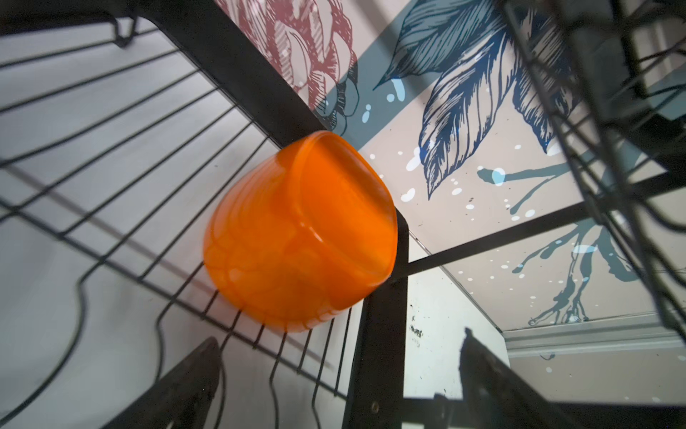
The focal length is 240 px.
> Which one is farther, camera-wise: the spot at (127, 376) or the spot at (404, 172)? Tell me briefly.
The farther one is the spot at (404, 172).
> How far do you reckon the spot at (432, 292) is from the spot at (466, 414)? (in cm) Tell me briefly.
Just about 27.9 cm.
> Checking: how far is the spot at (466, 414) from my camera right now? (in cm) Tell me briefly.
12.0 cm.
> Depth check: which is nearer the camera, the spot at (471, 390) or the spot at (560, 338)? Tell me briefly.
The spot at (471, 390) is closer.
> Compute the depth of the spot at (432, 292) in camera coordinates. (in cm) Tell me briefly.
The depth is 38.6 cm.
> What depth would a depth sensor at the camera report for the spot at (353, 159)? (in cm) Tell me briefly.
Roughly 15.8 cm.
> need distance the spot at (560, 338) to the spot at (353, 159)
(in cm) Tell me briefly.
approx 64.9 cm
